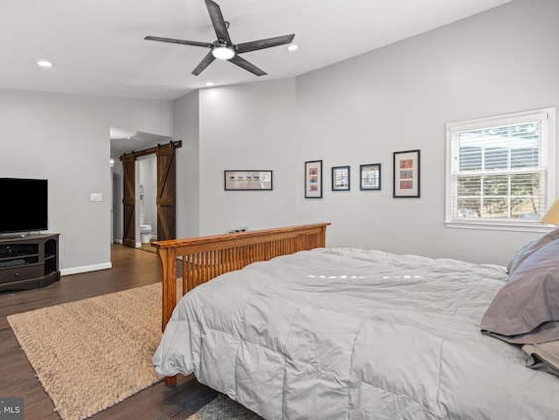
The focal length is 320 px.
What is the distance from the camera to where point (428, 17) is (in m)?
3.54

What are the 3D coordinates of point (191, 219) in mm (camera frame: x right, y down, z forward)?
(-1526, 171, 5496)

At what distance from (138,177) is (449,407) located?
7.47m

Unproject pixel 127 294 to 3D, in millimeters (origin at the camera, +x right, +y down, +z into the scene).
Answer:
(-1785, 990, 3715)

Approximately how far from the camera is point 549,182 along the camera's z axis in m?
3.15

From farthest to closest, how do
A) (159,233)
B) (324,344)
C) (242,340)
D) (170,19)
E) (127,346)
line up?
1. (159,233)
2. (170,19)
3. (127,346)
4. (242,340)
5. (324,344)

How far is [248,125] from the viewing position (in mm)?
5214

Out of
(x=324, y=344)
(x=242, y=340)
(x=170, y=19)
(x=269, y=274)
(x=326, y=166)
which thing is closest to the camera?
(x=324, y=344)

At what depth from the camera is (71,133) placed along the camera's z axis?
4775 millimetres

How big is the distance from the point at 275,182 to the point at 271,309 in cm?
376

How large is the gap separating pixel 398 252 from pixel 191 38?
3.54m

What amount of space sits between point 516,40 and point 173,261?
3.88m

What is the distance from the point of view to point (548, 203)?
3169 mm

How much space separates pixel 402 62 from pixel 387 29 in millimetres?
509

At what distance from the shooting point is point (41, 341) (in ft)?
8.14

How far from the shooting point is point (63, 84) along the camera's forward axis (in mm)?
4381

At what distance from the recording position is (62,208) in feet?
15.4

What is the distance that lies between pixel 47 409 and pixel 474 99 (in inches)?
176

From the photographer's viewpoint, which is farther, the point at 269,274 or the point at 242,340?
the point at 269,274

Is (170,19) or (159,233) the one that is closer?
(170,19)

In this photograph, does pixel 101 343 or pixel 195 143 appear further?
pixel 195 143

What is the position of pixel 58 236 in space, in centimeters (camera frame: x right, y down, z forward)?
(-310, 37, 442)

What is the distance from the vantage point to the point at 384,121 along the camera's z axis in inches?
167
